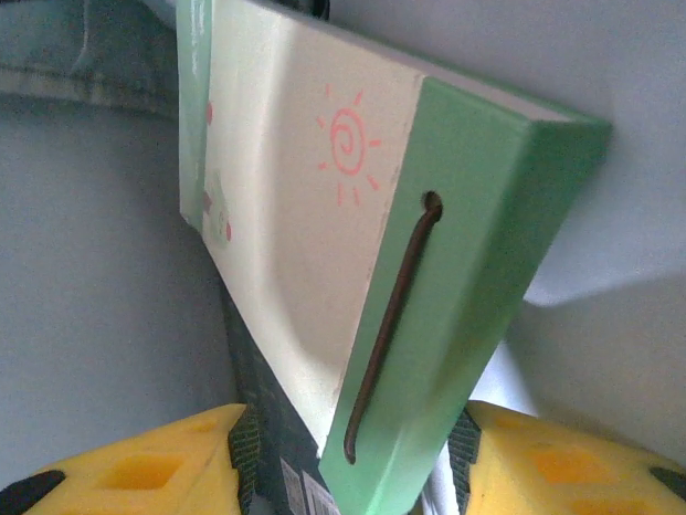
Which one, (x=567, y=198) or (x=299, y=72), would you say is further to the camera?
(x=299, y=72)

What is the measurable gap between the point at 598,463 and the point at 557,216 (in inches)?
1.51

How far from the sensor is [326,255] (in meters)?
0.090

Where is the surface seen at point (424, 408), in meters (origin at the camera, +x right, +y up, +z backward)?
(0.013, -0.025, -0.071)

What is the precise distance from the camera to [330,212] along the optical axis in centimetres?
8.6

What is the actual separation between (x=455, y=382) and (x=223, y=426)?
42mm

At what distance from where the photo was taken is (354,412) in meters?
0.084

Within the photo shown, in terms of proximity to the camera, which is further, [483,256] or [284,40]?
[284,40]

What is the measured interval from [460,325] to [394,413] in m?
0.024

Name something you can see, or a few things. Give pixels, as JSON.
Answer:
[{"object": "navy grid-patterned book", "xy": [265, 427]}]

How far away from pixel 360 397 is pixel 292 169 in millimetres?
50

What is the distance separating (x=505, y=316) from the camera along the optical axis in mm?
66

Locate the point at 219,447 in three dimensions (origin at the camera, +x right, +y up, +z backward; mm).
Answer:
(-21, -32, -72)

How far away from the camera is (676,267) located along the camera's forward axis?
60mm

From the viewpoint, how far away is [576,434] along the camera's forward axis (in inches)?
2.81

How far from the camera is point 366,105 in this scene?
2.80 inches

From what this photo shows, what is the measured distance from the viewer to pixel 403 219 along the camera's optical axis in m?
0.067
